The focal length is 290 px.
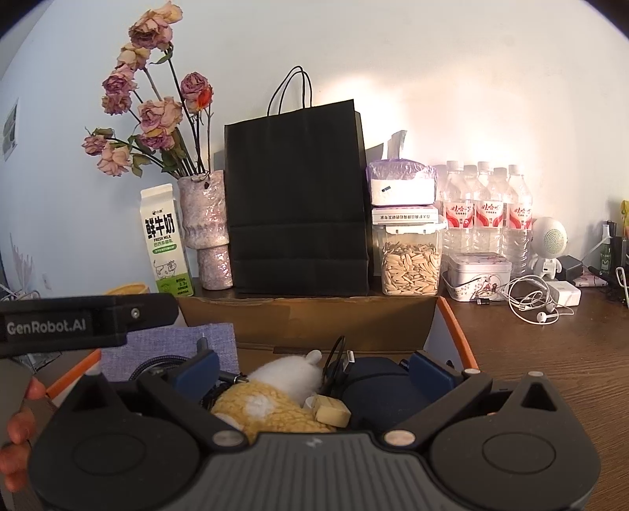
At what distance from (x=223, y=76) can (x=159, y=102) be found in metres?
0.221

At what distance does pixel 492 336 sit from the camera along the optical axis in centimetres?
32.3

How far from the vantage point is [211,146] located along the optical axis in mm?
584

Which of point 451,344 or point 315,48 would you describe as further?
point 315,48

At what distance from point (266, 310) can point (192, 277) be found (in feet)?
1.256

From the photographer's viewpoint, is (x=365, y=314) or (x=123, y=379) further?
(x=365, y=314)

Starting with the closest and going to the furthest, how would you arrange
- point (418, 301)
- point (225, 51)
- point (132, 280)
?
point (418, 301)
point (225, 51)
point (132, 280)

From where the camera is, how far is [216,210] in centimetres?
52.3

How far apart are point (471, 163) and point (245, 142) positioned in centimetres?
42.2

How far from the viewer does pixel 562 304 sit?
1.129 feet

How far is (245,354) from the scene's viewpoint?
13.45 inches

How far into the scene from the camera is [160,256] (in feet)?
1.698

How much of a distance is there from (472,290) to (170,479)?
46.4cm

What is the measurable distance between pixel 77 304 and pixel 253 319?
0.823ft

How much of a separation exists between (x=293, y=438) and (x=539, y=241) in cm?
57.8

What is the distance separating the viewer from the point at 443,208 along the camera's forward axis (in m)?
0.472

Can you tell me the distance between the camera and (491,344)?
304mm

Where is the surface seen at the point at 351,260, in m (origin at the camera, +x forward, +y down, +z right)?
(0.477, -0.039, 0.060)

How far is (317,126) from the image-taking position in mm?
424

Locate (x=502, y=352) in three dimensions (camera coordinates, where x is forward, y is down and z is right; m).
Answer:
(0.285, 0.080, 0.220)

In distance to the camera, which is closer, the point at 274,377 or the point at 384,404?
the point at 384,404

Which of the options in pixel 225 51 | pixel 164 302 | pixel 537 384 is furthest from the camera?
pixel 225 51

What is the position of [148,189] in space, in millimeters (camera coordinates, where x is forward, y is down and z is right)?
(500, -191, -338)
